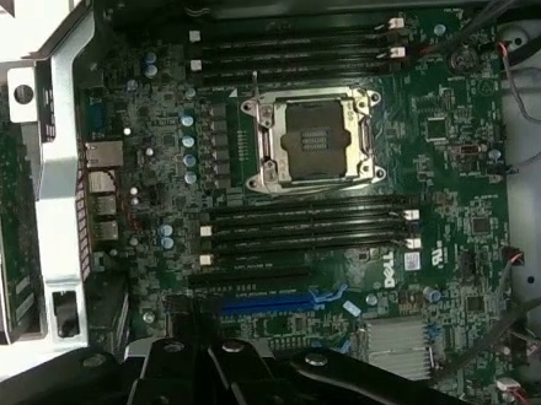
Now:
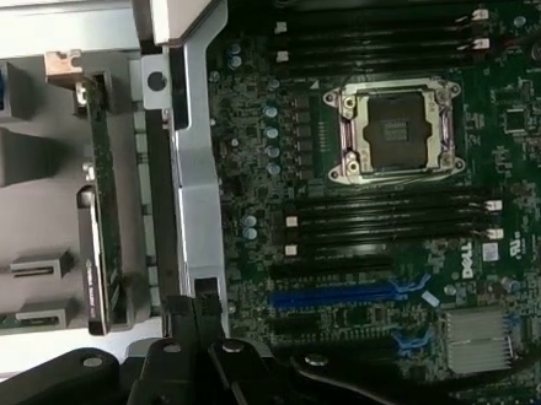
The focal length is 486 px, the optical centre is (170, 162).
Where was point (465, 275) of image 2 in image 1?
[387, 285]
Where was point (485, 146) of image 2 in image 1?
[405, 155]
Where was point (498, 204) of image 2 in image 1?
[415, 213]
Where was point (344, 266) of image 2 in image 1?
[263, 276]
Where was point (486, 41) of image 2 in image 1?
[401, 49]
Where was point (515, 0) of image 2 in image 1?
[436, 8]
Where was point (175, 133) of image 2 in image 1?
[42, 145]
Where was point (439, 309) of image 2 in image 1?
[360, 319]
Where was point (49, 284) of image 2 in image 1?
out of view
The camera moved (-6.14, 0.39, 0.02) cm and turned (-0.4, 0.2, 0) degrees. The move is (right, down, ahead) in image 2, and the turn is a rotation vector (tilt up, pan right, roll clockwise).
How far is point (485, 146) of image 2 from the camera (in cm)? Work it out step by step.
In image 1: (405, 155)
Lens distortion: small
Without the rotation = (405, 155) rotated by (0.4, -0.2, 0) degrees = (403, 152)
Parallax in x = 403 - 485 = -82 px
Pixels from centre = 403 - 170 = 233 px
Depth = (focal length * move right - pixels from centre * move ahead) / parallax = (486 * (-6.14) - 233 * 0.02) / (-82) = (-2984.04 - 4.66) / (-82) = -2988.7 / (-82) = 36.4 cm
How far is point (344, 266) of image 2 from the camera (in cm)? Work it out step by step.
In image 1: (263, 276)
Lens distortion: small
Without the rotation = (263, 276) rotated by (0.4, -0.2, 0) degrees = (261, 272)
Parallax in x = 261 - 344 = -83 px
Pixels from centre = 261 - 170 = 91 px
Depth = (focal length * move right - pixels from centre * move ahead) / parallax = (486 * (-6.14) - 91 * 0.02) / (-83) = (-2984.04 - 1.82) / (-83) = -2985.86 / (-83) = 36.0 cm
